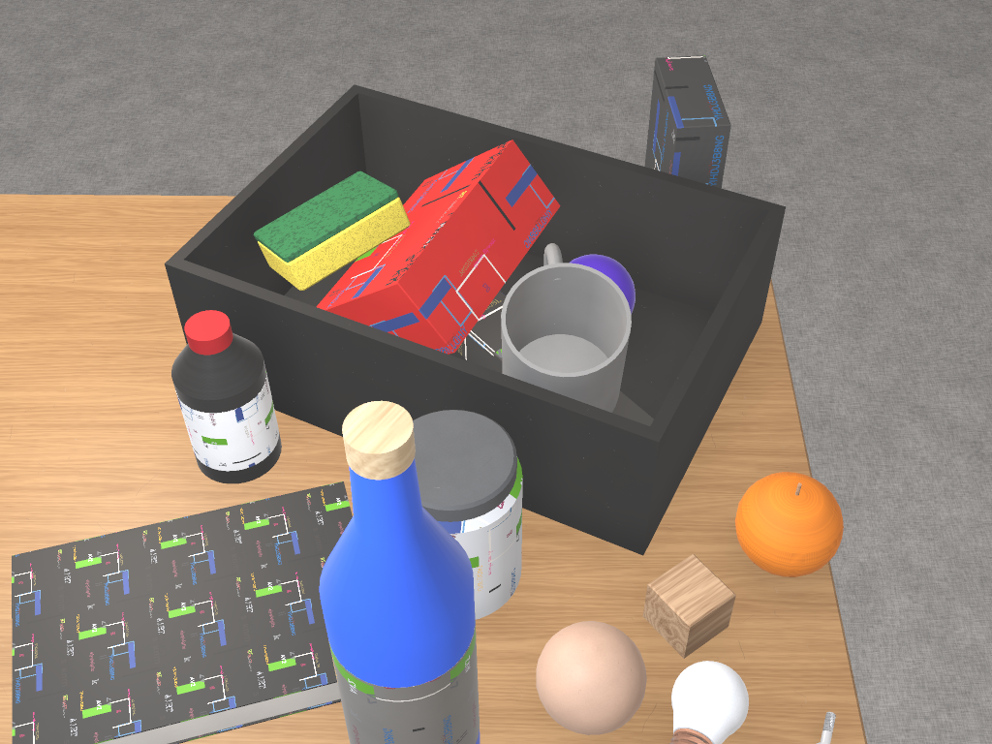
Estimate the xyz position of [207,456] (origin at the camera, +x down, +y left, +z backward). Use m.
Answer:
(0.061, 0.206, -0.849)

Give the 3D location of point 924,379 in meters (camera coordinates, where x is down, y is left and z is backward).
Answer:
(0.011, -0.673, -1.865)

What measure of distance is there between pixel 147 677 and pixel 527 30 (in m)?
2.119

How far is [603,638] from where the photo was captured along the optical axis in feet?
2.293

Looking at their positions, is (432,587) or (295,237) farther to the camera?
(295,237)

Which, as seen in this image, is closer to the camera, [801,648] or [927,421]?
[801,648]

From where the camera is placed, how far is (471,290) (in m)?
0.857

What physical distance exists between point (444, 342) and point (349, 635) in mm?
308

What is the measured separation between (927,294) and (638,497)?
1.393 m

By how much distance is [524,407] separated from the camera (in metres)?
0.771

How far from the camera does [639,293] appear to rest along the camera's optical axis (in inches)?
39.42

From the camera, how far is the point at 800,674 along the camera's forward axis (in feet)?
2.475

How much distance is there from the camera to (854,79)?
8.070 ft

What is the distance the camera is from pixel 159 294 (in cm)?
101.0

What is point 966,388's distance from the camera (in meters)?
1.850

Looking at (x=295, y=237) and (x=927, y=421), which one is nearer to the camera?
(x=295, y=237)

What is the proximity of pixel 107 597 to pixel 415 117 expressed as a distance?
1.514 ft
